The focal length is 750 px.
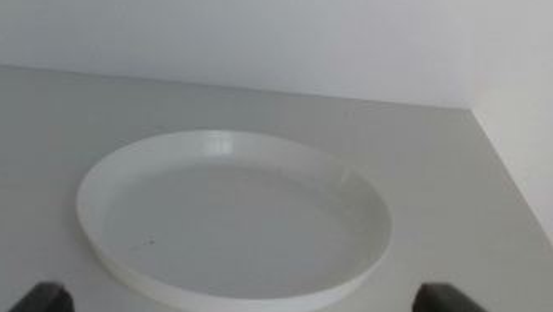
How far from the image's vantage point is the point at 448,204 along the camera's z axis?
51.6 centimetres

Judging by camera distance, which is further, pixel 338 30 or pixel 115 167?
pixel 338 30

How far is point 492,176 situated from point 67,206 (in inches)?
11.92

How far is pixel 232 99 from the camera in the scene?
25.13 inches

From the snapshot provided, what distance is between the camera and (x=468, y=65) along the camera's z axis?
65.3cm

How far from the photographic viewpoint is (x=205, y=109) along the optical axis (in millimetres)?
613

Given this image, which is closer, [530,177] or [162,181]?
[162,181]

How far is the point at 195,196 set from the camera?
1.584 ft

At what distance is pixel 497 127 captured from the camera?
2.230ft

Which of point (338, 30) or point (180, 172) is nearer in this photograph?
point (180, 172)

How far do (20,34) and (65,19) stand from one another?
44mm

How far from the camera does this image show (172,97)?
2.059 ft

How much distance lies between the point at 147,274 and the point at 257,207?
100 millimetres

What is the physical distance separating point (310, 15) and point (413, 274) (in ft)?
0.888

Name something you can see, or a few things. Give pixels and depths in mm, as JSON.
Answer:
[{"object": "white bowl", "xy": [234, 219], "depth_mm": 463}]

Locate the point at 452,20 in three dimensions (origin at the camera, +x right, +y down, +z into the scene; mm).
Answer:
(143, -111, 633)

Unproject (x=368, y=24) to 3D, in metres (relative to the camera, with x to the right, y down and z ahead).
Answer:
(0.076, -0.109, 0.634)

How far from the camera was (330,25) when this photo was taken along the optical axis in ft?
2.080
